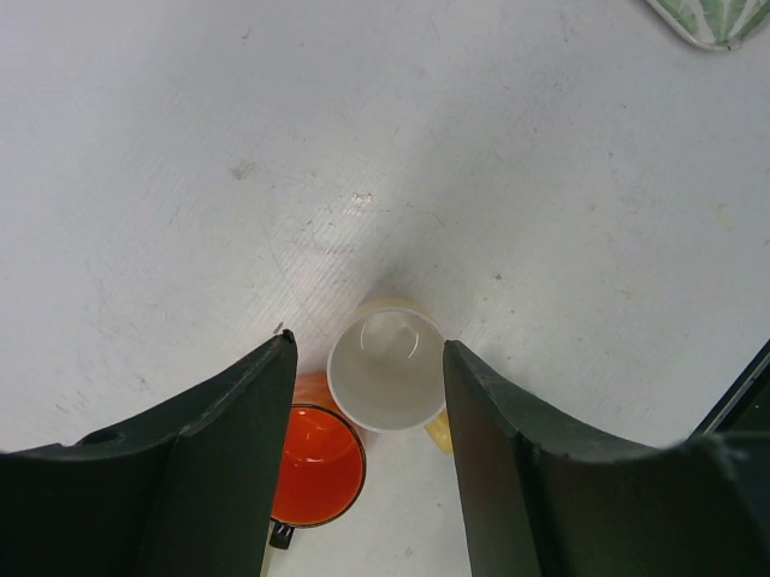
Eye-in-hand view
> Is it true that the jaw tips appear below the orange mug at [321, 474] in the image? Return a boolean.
False.
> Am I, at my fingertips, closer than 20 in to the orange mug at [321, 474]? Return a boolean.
True
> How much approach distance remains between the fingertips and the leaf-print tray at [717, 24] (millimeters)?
About 308 mm along the axis.
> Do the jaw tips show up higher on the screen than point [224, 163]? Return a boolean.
False.
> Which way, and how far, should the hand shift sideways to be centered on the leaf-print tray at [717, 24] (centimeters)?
Close to 25.6 cm right.
